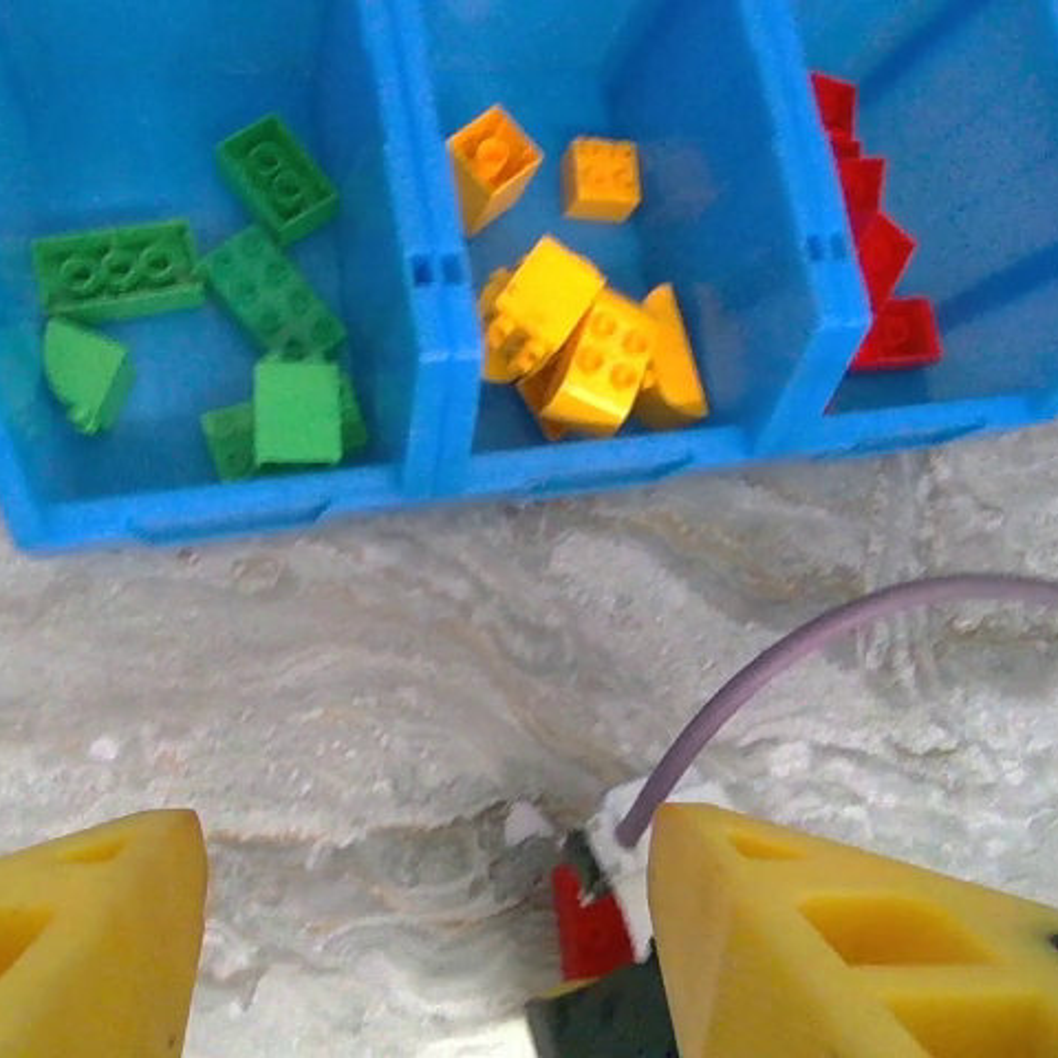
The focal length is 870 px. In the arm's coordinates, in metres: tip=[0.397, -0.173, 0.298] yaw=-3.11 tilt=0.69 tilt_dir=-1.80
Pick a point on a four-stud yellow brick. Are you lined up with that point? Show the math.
Four-stud yellow brick: at (600, 166)
Where the gripper would land, going straight down: (284, 759)
Error right in the picture ≈ 0.140 m
Error up in the picture ≈ 0.275 m
Picture right, in the arm's axes = (cos(yaw), sin(yaw)) = (cos(-3.11), sin(-3.11)) = (-1.000, -0.032)
Picture up, in the arm's axes = (-sin(yaw), cos(yaw)) = (0.032, -1.000)
Move = error right × picture right + error up × picture up = 0.140 × (-1.000, -0.032) + 0.275 × (0.032, -1.000) = (-0.131, -0.279) m
Target = tip + move = (0.397, -0.173) + (-0.131, -0.279) = (0.266, -0.452) m
Length of the move = √((-0.131)² + (-0.279)²) = 0.308 m
Lined up (within 0.02 m)? 0.308 ≥ 0.02, so no
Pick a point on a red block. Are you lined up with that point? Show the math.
Red block: at (902, 340)
Where the gripper would land, going straight down: (284, 759)
Error right in the picture ≈ 0.299 m
Error up in the picture ≈ 0.201 m
Picture right, in the arm's axes = (cos(yaw), sin(yaw)) = (cos(-3.11), sin(-3.11)) = (-1.000, -0.032)
Picture up, in the arm's axes = (-sin(yaw), cos(yaw)) = (0.032, -1.000)
Move = error right × picture right + error up × picture up = 0.299 × (-1.000, -0.032) + 0.201 × (0.032, -1.000) = (-0.293, -0.211) m
Target = tip + move = (0.397, -0.173) + (-0.293, -0.211) = (0.104, -0.384) m
Length of the move = √((-0.293)² + (-0.211)²) = 0.361 m
Lined up (within 0.02 m)? 0.361 ≥ 0.02, so no
